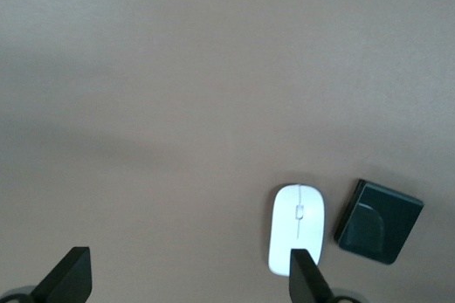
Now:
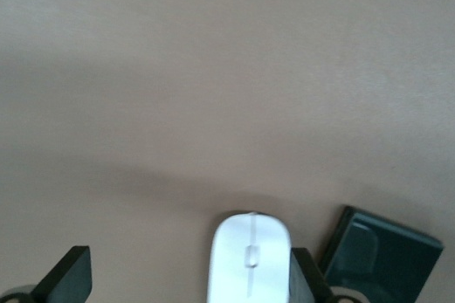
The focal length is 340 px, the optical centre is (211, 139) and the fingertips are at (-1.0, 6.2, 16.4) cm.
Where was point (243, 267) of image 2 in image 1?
[294, 219]
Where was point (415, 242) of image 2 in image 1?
[405, 202]
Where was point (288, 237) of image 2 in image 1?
[322, 200]
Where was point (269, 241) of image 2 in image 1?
[310, 202]
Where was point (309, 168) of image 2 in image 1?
[336, 154]
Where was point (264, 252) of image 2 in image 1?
[306, 210]
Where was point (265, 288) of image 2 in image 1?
[308, 232]
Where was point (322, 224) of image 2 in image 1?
[344, 192]
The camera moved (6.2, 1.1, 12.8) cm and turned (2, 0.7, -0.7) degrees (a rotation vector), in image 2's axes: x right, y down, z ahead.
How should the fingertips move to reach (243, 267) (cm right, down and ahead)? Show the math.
Same point in image 1: (294, 219)
Lens distortion: small
With the camera's turn undone = (294, 219) rotated by (-2, -0.7, 0.7) degrees = (289, 232)
Parallax in x = 289 − 243 = 46 px
Pixels from centre = 289 − 211 = 78 px
Depth = (focal length × move right − pixels from centre × move ahead) / parallax = (340 × 6.2 − 78 × 12.8) / 46 = (2108 − 998.4) / 46 = 1109.6 / 46 = 24.1 cm
Right of the camera = (x − centre x) × depth / focal length = (243 − 211) × 24.1 / 340 = 2.3 cm
Down from the camera = (y − centre y) × depth / focal length = (267 − 139) × 24.1 / 340 = 9.1 cm
Offset = (right, down, depth) − fingertips = (2.3, 9.1, 24.1) − (-1.0, 6.2, 16.4) = (3.3, 2.9, 7.7) cm
If I closed now, would that point be between the fingertips? no
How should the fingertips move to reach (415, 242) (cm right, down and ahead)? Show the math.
Same point in image 1: (405, 202)
Lens distortion: small
With the camera's turn undone = (405, 202) rotated by (-2, -0.7, 0.7) degrees = (400, 216)
Parallax in y = 216 − 242 = -26 px
Pixels from centre = 216 − 139 = 77 px
Depth = (focal length × move down − pixels from centre × move ahead) / parallax = (340 × 1.1 − 77 × 12.8) / (-26) = (374 − 985.6) / (-26) = -611.6 / (-26) = 23.5 cm
Right of the camera ≈ 14.3 cm
Down from the camera ≈ 7.2 cm
Offset = (right, down, depth) − fingertips = (14.3, 7.2, 23.5) − (-1.0, 6.2, 16.4) = (15.3, 1.0, 7.1) cm
If I closed now, would that point be between the fingertips? no
